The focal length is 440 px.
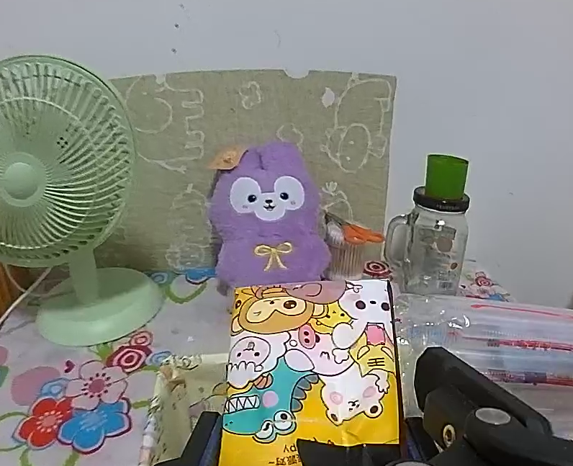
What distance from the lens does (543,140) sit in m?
0.645

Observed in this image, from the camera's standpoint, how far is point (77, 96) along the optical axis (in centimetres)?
35.1

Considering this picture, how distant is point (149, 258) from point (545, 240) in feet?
2.229

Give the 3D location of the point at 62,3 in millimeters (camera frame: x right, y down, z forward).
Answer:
(-301, -324, 490)

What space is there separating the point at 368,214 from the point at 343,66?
0.223 metres

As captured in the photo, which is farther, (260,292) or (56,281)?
(56,281)

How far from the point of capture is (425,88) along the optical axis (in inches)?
23.66

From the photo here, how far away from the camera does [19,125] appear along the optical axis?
33.7 cm

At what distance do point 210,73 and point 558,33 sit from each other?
1.811 ft

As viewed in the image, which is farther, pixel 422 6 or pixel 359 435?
pixel 422 6

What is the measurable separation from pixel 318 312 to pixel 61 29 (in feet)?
1.904

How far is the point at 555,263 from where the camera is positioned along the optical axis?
73.3cm

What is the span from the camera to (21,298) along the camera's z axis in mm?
560

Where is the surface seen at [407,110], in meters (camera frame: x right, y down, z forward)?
(0.170, -0.182, 0.610)

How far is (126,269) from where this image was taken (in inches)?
23.61

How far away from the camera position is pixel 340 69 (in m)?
0.580

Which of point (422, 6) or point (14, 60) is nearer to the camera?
point (14, 60)
